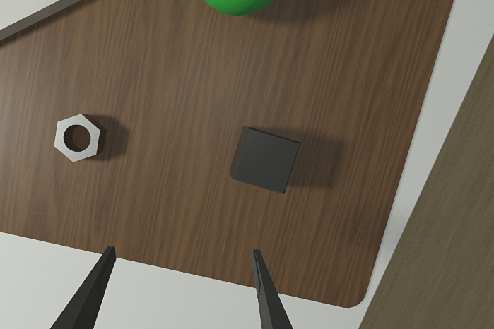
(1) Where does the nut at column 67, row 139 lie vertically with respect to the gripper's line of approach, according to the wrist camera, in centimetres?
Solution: Up 1.2 centimetres.
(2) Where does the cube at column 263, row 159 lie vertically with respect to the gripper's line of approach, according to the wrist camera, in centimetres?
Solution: Up 0.9 centimetres.
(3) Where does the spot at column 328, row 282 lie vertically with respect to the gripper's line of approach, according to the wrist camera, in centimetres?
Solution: Down 10.7 centimetres.
